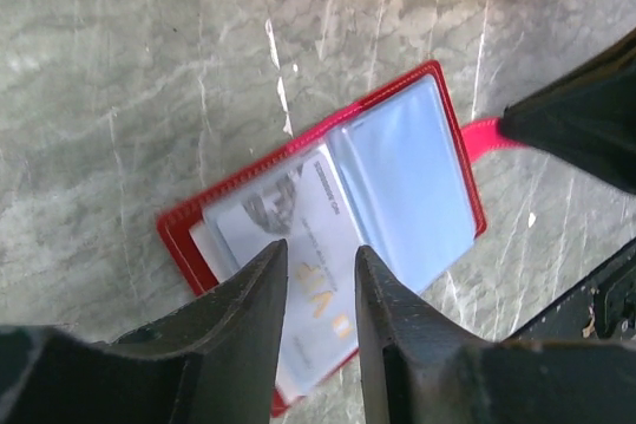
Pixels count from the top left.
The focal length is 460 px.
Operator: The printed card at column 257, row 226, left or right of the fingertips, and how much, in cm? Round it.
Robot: 3 centimetres left
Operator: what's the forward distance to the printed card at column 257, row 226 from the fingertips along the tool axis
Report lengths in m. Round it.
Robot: ~0.03 metres
